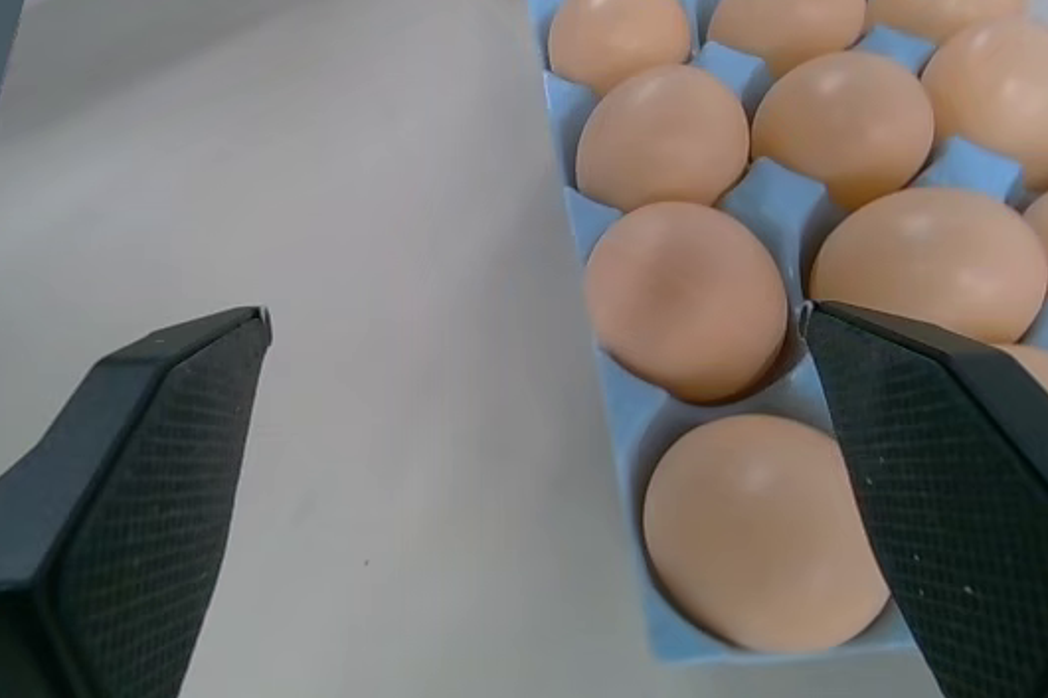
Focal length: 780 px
- To grasp the egg at pixel x=681, y=287, what opening width is needed? No need to be exact.
- 4 cm
- What's the z-distance of the egg at pixel x=681, y=287 from the camera? No need to be exact.
- 15 cm
